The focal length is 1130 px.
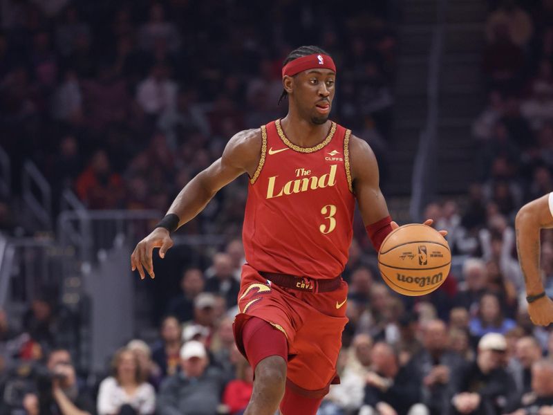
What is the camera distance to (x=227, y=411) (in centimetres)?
1191

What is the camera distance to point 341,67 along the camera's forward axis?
62.8ft

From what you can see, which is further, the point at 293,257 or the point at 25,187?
the point at 25,187

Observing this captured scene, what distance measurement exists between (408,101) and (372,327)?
6819 mm

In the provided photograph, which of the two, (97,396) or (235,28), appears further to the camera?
(235,28)

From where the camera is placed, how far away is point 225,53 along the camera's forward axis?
1952 centimetres

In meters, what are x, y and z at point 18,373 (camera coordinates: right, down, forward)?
(-2.88, 1.85, 12.56)

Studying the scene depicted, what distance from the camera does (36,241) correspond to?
15656 millimetres

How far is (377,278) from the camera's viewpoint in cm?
1529

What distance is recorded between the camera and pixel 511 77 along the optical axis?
18.8m

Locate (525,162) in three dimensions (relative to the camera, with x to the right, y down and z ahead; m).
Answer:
(3.73, -0.68, 16.92)

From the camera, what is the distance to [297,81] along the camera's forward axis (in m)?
7.43

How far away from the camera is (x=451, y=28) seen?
1998 centimetres

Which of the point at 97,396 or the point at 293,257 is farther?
the point at 97,396

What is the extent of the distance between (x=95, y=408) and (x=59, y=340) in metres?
2.52

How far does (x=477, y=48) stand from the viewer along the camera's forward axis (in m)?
19.8

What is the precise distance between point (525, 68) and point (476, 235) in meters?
4.81

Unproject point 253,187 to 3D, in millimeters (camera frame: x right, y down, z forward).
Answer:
(-154, -135, 7473)

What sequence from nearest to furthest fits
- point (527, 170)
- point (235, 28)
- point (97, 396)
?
point (97, 396), point (527, 170), point (235, 28)

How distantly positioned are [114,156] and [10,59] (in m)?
3.14

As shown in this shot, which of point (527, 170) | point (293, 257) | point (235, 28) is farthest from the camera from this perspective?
point (235, 28)

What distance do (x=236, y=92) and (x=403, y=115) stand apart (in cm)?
289

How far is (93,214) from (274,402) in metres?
9.47
